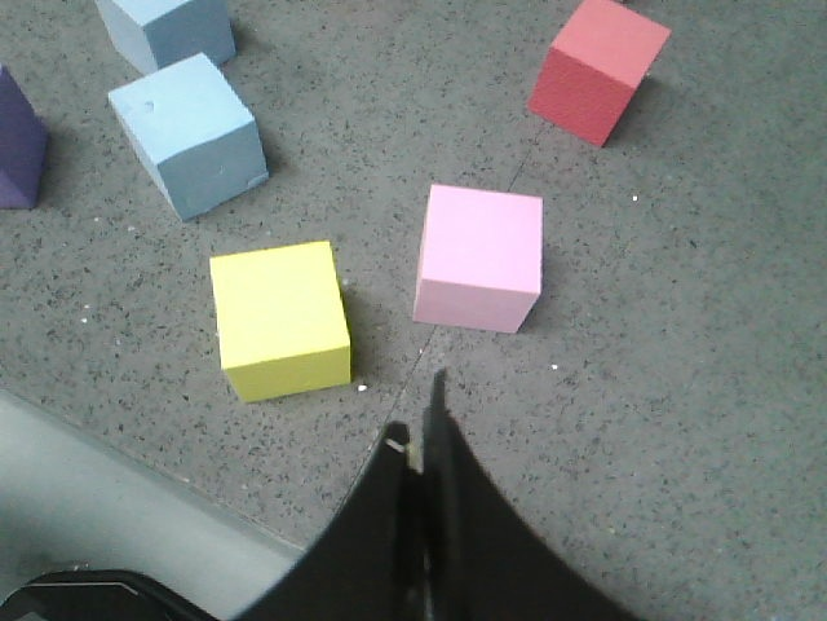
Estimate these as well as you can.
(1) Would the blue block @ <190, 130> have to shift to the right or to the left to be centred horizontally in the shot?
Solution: Right.
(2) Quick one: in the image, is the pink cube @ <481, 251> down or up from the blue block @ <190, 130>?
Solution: Down.
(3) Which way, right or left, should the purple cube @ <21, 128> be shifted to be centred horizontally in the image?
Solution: Right.
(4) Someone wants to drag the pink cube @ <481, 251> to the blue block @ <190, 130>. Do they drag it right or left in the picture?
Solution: Left.
